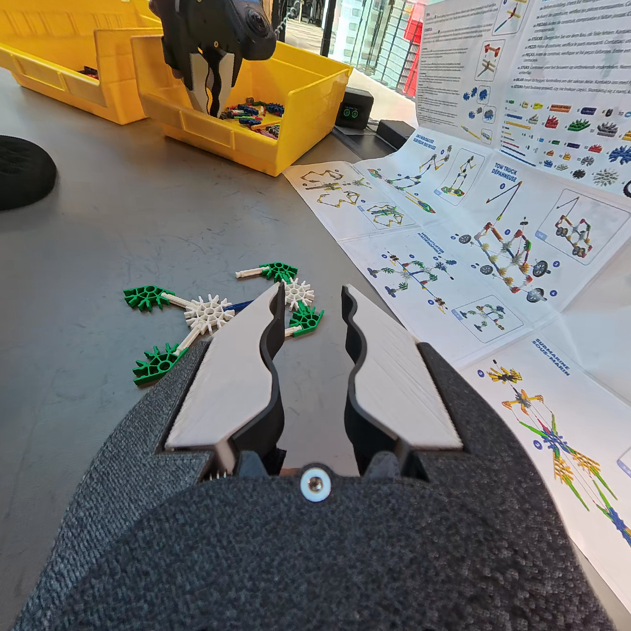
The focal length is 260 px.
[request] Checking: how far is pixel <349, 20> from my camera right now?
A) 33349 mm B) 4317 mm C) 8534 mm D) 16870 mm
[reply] B) 4317 mm
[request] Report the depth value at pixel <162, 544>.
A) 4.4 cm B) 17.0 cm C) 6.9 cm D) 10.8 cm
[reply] A) 4.4 cm
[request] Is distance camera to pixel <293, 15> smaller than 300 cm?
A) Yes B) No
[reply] B) No
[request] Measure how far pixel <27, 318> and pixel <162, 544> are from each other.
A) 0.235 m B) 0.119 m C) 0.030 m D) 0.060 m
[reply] A) 0.235 m
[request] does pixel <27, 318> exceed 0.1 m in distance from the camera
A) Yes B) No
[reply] A) Yes
